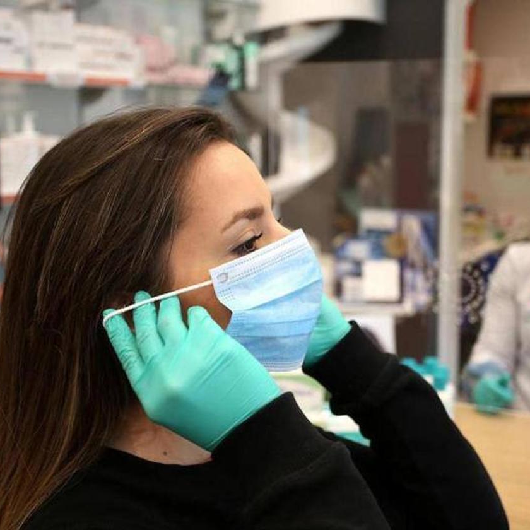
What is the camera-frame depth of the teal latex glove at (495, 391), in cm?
177.9
